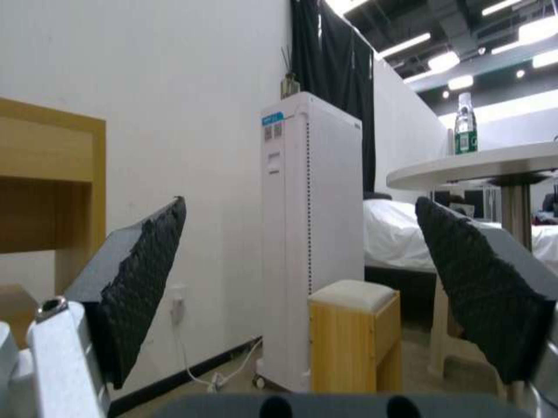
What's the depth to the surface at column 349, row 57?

289.7 centimeters

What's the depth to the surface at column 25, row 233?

75.8 centimeters

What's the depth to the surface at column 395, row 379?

114.8 centimeters

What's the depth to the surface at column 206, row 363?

155.5 centimeters

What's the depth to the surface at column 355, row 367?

92.3 centimeters

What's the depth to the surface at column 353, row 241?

150.2 centimeters

